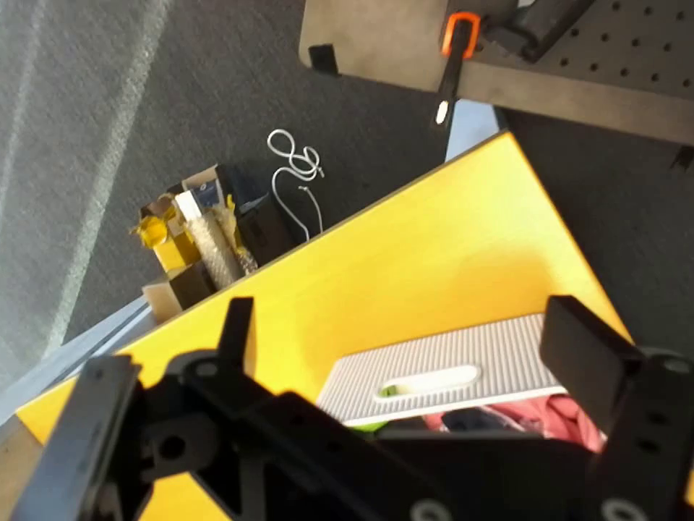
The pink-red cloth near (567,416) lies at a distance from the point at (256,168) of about forty-two inches.
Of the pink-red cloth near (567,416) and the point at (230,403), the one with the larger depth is the pink-red cloth near (567,416).
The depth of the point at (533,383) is nineteen inches.
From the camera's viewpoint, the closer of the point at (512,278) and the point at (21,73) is the point at (512,278).
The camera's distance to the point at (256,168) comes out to fifty-seven inches.
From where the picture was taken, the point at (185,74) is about fifty-five inches away.
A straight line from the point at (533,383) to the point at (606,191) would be thirty-six inches long.
